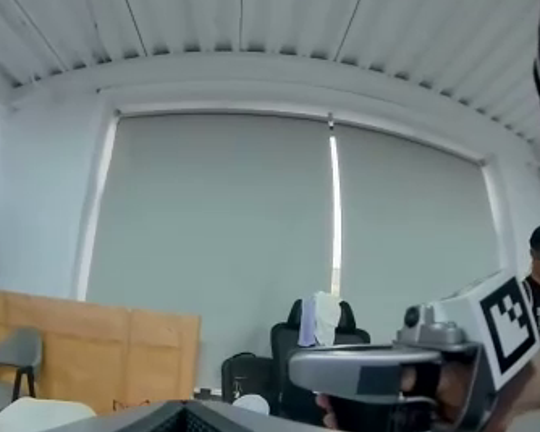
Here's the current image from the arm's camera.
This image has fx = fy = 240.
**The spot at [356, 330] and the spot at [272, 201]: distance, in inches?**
38.7 in

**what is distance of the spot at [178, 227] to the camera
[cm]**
157.4 cm

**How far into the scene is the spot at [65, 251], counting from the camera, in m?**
1.181 m

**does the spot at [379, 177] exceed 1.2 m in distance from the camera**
Yes

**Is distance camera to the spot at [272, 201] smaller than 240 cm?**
Yes

